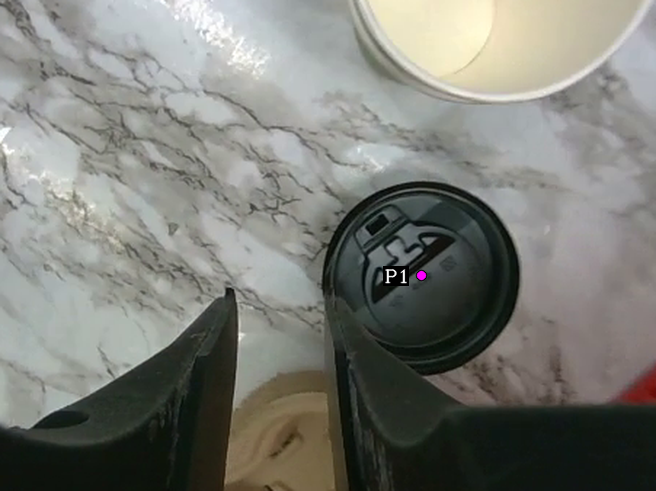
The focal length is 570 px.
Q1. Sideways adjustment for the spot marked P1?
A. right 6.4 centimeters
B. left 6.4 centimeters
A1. A. right 6.4 centimeters

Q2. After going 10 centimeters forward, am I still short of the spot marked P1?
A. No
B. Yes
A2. A. No

